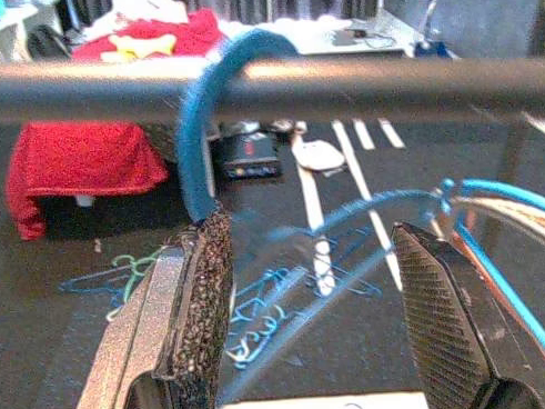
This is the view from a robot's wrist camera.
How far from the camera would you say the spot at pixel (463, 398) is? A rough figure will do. Its depth is about 8cm.
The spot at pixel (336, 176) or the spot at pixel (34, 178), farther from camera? Probably the spot at pixel (336, 176).
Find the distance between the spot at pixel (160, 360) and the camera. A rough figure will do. That's 7cm.
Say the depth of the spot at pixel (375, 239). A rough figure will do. It's 132cm away.
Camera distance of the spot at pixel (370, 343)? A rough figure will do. The spot at pixel (370, 343) sits about 105cm away.
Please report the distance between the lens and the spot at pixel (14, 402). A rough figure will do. 95cm from the camera.
